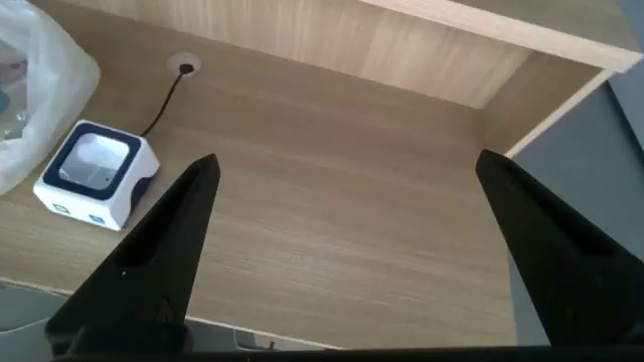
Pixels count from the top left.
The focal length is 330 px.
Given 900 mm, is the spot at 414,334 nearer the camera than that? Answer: Yep.
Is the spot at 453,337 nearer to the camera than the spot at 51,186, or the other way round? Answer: The spot at 51,186.
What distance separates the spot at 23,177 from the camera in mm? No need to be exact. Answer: Approx. 460 mm.
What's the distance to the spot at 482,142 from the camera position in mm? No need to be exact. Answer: Approx. 651 mm.
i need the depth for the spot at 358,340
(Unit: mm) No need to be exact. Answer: Approx. 447 mm.
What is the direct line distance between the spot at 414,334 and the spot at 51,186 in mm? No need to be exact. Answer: Approx. 514 mm.
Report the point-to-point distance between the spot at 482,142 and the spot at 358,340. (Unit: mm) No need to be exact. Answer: Approx. 449 mm.
